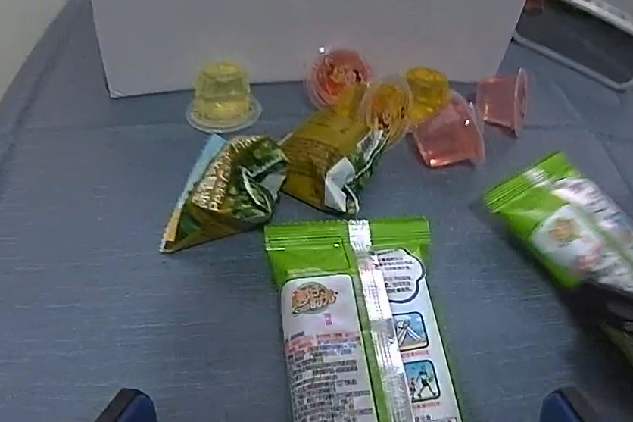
the pink jelly cup near (446, 137) real width	3.9 centimetres
more distant of the pink jelly cup near (446, 137) / the green pea snack packet near (569, 223)	The pink jelly cup
d(the pink jelly cup near (446, 137), the green pea snack packet near (569, 223))	8.3 centimetres
